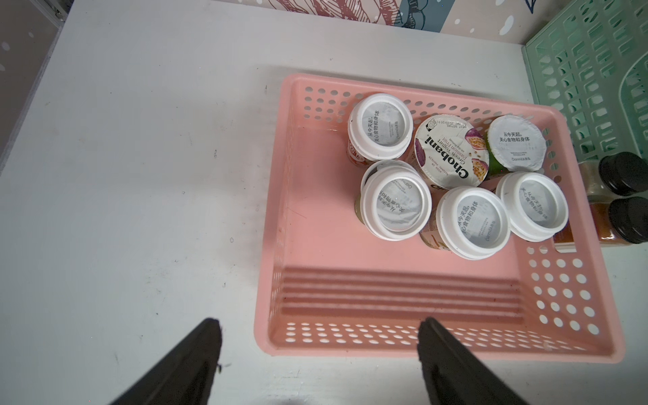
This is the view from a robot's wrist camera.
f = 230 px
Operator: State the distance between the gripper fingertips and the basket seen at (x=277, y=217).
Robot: about 4.8 inches
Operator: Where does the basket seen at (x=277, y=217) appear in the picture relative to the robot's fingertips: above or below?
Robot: above
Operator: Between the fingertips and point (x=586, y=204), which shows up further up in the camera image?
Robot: point (x=586, y=204)
